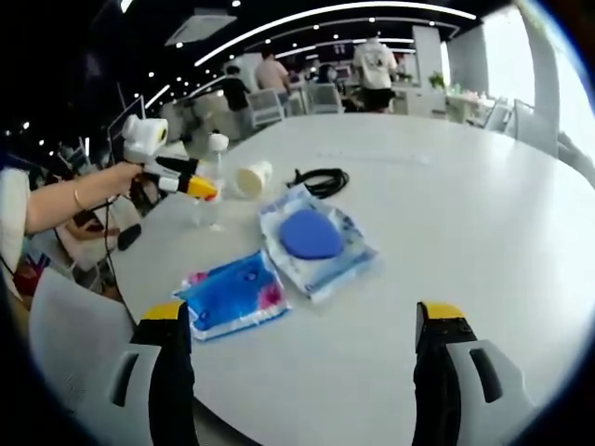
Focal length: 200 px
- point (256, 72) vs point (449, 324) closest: point (449, 324)
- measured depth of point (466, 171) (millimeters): 344
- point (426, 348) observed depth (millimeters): 58
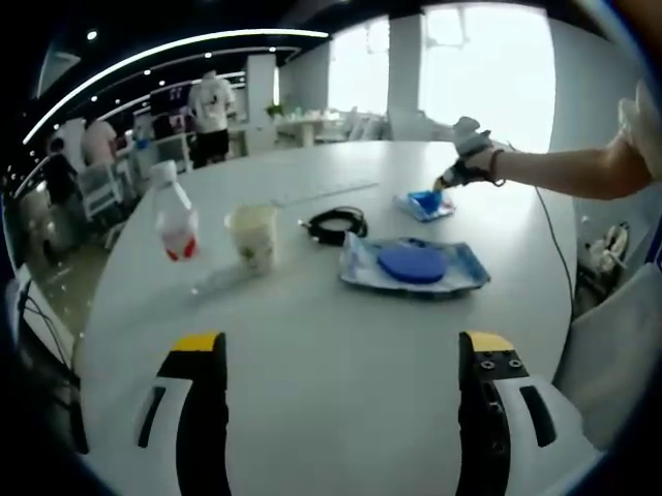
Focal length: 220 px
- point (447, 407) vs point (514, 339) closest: point (447, 407)
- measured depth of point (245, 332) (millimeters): 212
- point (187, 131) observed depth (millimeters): 2123
